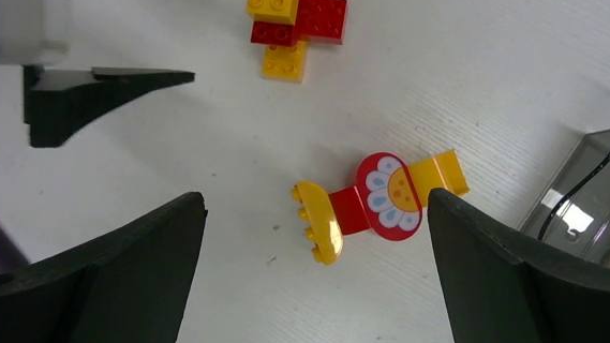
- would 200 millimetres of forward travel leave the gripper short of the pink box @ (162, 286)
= No pink box visible.
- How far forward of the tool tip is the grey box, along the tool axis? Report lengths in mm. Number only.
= 109
